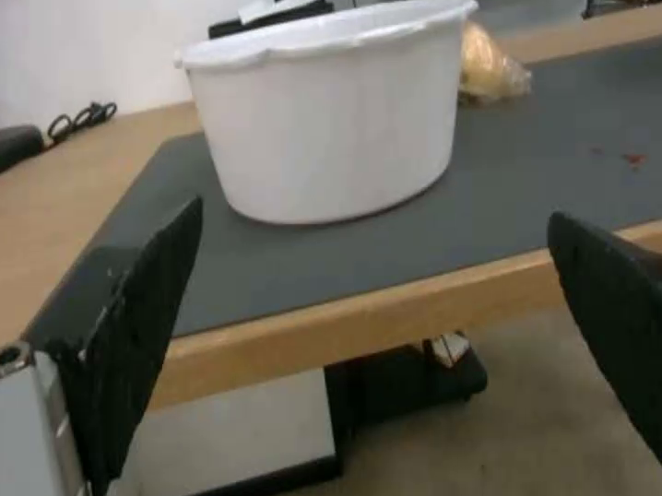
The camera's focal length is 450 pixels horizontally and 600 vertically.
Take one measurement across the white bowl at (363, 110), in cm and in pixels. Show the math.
Actual span ≈ 18.1 cm
Edges: (208, 144), (458, 90)
Span in the image = √((458 - 208)² + (144 - 90)²) = 256 px
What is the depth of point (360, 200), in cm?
30.4
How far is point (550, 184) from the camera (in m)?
0.32
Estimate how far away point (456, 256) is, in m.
0.26
